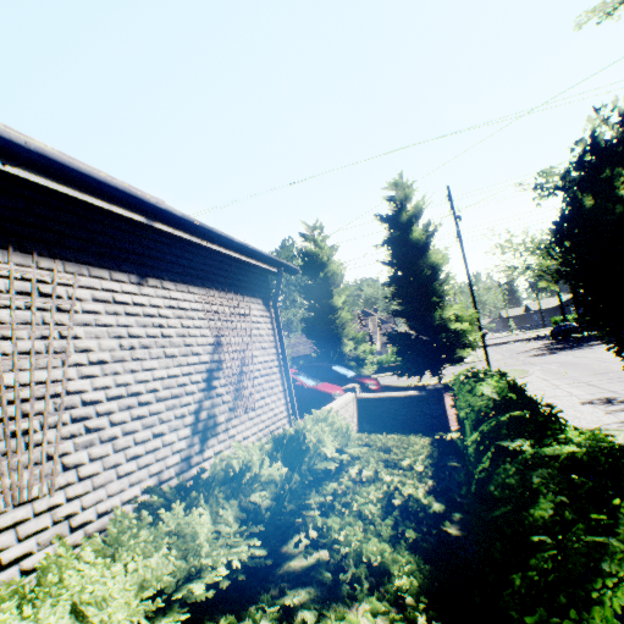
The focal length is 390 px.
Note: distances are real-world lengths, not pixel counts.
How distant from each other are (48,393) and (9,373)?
319 mm

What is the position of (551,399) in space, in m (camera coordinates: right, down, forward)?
(8.16, 3.04, 13.82)

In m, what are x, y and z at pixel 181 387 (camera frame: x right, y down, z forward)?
(-1.53, 0.89, 4.45)

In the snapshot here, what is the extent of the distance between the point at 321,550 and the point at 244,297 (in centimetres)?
396

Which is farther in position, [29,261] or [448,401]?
[448,401]

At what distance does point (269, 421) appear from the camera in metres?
6.40

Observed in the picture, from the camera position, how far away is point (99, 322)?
140 inches

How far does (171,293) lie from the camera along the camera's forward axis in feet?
15.3

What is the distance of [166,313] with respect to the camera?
4505mm

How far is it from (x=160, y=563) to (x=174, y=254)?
3.43 m

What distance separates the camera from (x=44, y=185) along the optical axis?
10.3 feet

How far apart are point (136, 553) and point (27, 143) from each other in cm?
306

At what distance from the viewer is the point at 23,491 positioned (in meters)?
2.56

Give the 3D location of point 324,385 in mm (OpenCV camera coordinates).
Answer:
(426, 2766, 14590)

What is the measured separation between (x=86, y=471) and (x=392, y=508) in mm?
3914

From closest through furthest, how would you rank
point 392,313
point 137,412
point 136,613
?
point 136,613, point 137,412, point 392,313

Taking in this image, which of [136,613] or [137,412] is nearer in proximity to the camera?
[136,613]

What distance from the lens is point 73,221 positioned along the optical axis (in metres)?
3.53

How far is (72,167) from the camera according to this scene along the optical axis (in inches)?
123

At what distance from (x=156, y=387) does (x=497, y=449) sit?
380cm

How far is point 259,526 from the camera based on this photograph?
3.60 meters

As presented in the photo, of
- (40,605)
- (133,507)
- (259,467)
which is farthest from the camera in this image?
(259,467)

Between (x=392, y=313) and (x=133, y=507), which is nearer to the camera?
(x=133, y=507)
